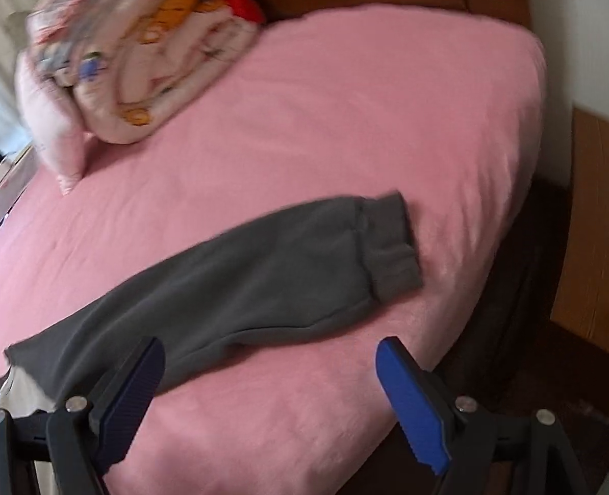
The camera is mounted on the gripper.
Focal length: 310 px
> Find the depth of the point at (x=93, y=103). Use a full sentence.
From where the picture was taken, the point at (x=93, y=103) is about 55.0 centimeters away.
> Check if the point at (x=408, y=99) is closer to camera than the point at (x=131, y=324). (Y/N)
N
> How far away does the point at (x=236, y=171) sit from the point where this was shot? Use a full sentence.
The scene depth at the point at (x=236, y=171) is 43.1 centimeters.
> Depth of the point at (x=71, y=38) from the viewer? Use a full sentence.
From the lens, the point at (x=71, y=38) is about 44.3 centimeters away.
> Guess how far the point at (x=287, y=49) is from the lens. Use a full sentence.
The camera sees the point at (x=287, y=49) at a depth of 60.6 centimeters.
> i need the depth for the point at (x=119, y=210)
Use a full sentence.
The depth of the point at (x=119, y=210) is 52.1 centimeters.
